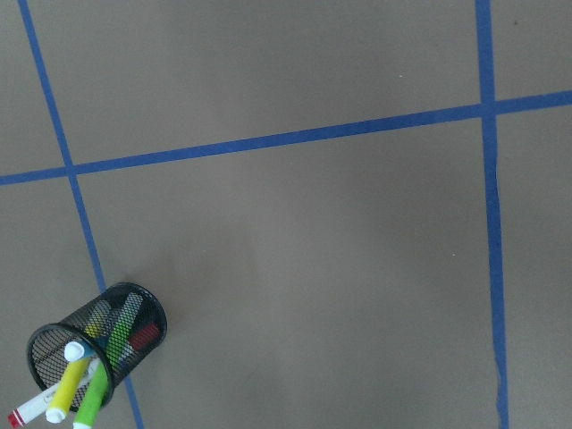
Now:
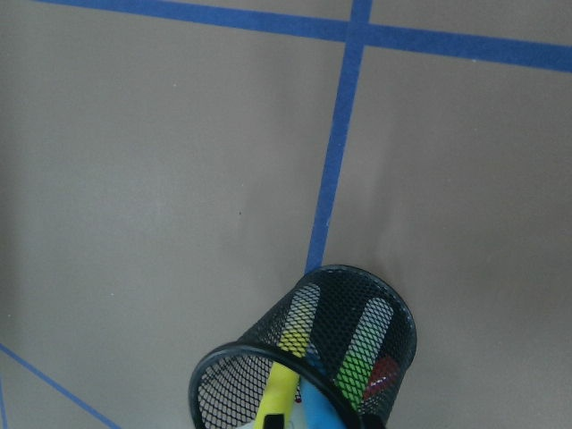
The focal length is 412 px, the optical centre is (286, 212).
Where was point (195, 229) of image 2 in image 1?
[41, 299]
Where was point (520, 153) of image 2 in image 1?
[155, 201]
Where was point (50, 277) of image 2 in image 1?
out of view
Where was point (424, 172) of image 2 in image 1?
[127, 223]
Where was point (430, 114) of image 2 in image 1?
[115, 197]
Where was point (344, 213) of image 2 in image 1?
[106, 257]
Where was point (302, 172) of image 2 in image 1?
[78, 244]
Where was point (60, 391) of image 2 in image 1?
out of view
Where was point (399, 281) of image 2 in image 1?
[145, 281]
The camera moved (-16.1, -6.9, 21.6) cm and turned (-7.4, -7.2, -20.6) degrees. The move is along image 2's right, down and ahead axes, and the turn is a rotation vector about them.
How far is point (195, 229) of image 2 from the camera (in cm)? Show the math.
Same point in image 1: (41, 299)
Lens distortion: small
With the camera's turn undone = (41, 299) rotated by (7.4, 7.2, 20.6) degrees = (102, 166)
Disparity in x = 102 - 195 = -93 px
Pixels from centre = 102 - 286 = -184 px
Depth = (focal length * move right - pixels from centre * move ahead) / disparity = (412 * (-16.1) - (-184) * 21.6) / (-93) = (-6633.2 - (-3974.4)) / (-93) = -2658.8 / (-93) = 28.6 cm
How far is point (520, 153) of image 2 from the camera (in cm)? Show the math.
Same point in image 1: (155, 201)
Lens distortion: small
With the camera's turn undone = (155, 201) rotated by (7.4, 7.2, 20.6) degrees = (229, 113)
Disparity in x = 229 - 520 = -291 px
Pixels from centre = 229 - 286 = -57 px
Depth = (focal length * move right - pixels from centre * move ahead) / disparity = (412 * (-16.1) - (-57) * 21.6) / (-291) = (-6633.2 - (-1231.2)) / (-291) = -5402 / (-291) = 18.6 cm
